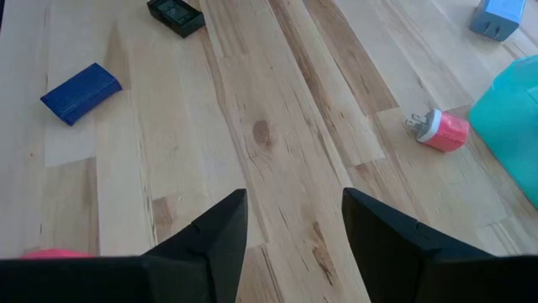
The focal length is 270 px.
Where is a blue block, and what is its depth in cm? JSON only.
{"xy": [81, 93], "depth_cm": 26.2}
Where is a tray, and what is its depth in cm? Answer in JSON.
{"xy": [513, 126], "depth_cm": 24.6}
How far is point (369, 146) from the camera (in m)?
0.272
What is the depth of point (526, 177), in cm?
25.2
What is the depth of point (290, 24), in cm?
34.2
